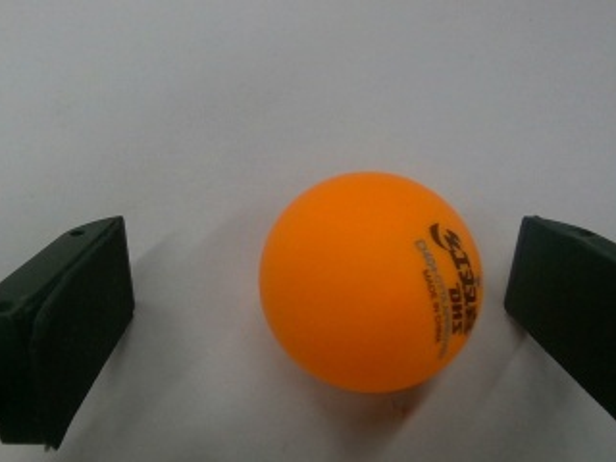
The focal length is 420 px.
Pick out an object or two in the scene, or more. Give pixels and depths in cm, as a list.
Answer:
- small orange plastic ball (368,282): 6.3 cm

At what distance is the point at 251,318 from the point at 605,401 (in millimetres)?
66

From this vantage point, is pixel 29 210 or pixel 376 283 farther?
pixel 29 210

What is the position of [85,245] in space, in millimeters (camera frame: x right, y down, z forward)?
(-40, 3, 72)

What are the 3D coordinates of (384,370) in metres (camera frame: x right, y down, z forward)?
(0.012, 0.022, 0.068)

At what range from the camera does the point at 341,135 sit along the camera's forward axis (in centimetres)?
11.9

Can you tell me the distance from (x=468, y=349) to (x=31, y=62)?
0.15 metres

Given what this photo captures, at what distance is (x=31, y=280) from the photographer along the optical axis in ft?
0.20

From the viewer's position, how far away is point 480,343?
0.315 ft

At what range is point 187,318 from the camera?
9.4cm

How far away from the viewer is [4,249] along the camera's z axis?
0.324ft

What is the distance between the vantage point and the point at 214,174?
0.364 feet

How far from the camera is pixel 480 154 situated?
0.12 metres

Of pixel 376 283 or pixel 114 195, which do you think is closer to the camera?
pixel 376 283

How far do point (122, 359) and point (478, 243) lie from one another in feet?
0.29

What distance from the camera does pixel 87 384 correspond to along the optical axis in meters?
0.07

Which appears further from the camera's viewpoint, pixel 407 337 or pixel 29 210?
pixel 29 210
